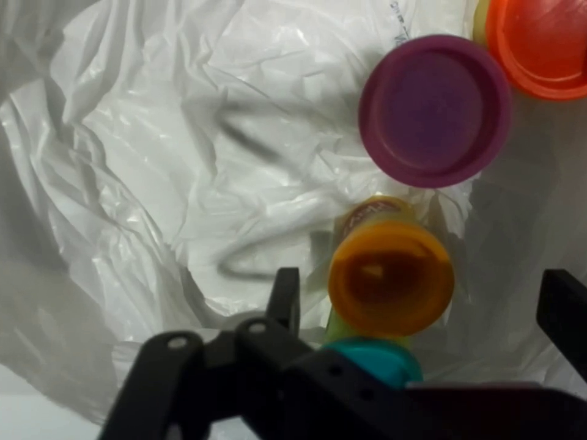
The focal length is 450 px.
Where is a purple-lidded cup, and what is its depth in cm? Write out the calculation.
Pixel: (436, 110)
Edges: (379, 167), (491, 56)
Apparent span = √((491 − 379)² + (167 − 56)²) = 158 px
True span ≈ 5.0 cm
Distance from the camera = focal length × true span ÷ apparent span = 450 × 5.0 ÷ 158 = 14.2 cm
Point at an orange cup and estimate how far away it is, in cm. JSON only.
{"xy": [392, 275], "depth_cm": 18.2}
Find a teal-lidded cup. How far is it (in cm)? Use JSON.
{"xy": [373, 357], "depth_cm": 18.4}
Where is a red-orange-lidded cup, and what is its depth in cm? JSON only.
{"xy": [567, 48], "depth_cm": 14.7}
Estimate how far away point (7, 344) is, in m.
0.18
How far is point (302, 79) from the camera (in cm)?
19.4
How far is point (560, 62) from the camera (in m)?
0.15
